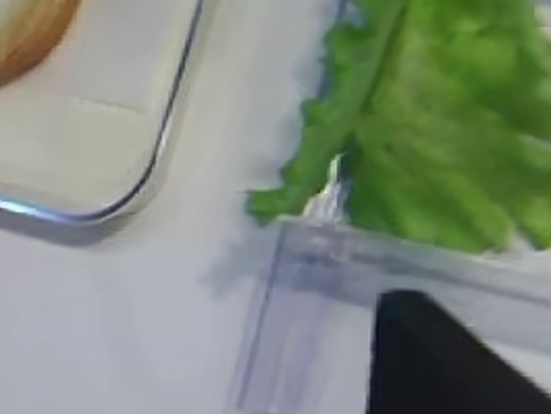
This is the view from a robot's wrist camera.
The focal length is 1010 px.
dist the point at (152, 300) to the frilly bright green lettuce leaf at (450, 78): 5.6 in.
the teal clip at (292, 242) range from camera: Not in frame.
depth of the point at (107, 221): 14.3 in.
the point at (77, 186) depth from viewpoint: 14.5 in.
